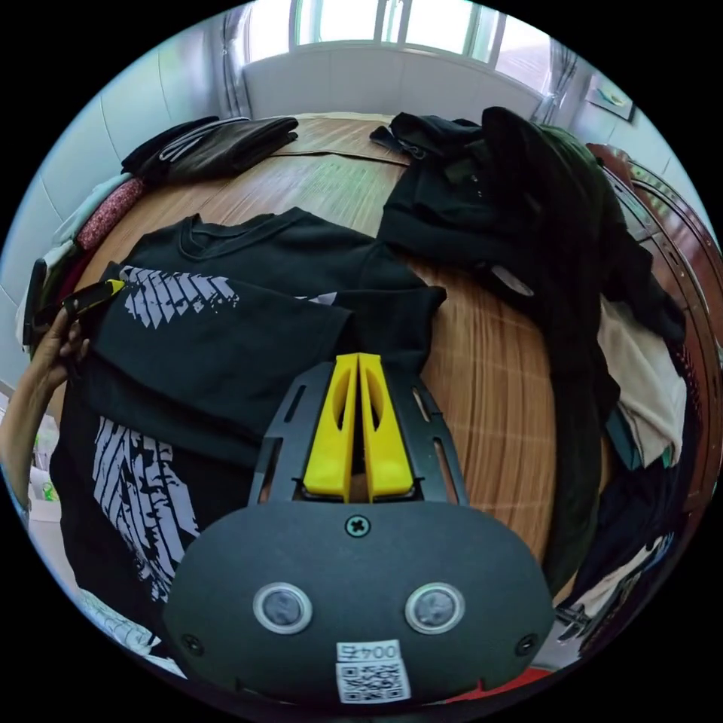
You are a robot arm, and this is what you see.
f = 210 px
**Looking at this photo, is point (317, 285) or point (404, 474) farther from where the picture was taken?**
point (317, 285)

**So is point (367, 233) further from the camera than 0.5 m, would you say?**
no

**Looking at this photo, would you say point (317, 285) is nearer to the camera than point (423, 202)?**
yes

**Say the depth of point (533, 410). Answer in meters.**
0.177 m

